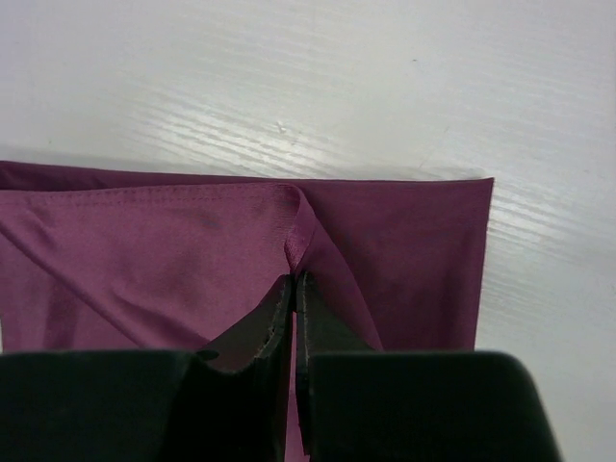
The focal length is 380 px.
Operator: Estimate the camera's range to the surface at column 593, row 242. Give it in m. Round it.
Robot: Around 0.17 m
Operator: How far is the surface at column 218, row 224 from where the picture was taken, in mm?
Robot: Around 182 mm
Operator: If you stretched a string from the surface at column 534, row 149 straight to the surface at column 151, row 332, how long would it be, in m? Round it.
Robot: Around 0.20 m
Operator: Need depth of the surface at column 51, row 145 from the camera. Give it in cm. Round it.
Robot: Around 19 cm
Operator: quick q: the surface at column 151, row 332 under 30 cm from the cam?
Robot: Yes
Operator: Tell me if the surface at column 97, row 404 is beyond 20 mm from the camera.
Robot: Yes
